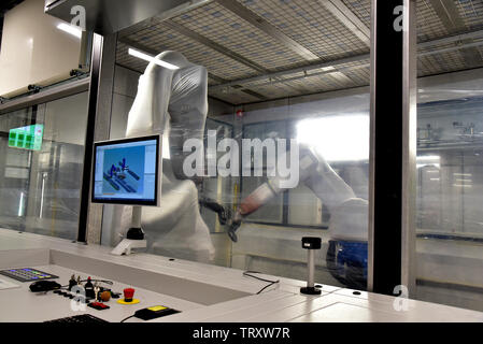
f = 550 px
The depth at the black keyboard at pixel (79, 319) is two hundred thirty-two centimetres.
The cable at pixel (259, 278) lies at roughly two hundred seventy-one centimetres from the camera.
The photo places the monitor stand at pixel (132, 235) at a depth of three hundred thirty-five centimetres.
